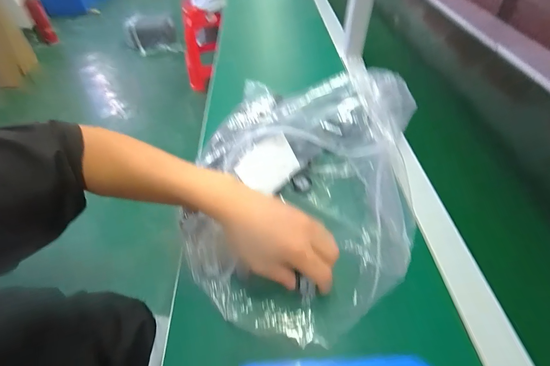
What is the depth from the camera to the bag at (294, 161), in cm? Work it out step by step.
Opposite edges: (324, 79), (324, 348)
Real size parallel to the image plane ≈ 31.6 cm
Size in the image = 348 − 79 = 269 px
Focal length ≈ 300 px
Distance from the camera = focal length × real size ÷ size in the image = 300 × 31.6 ÷ 269 = 35.2 cm
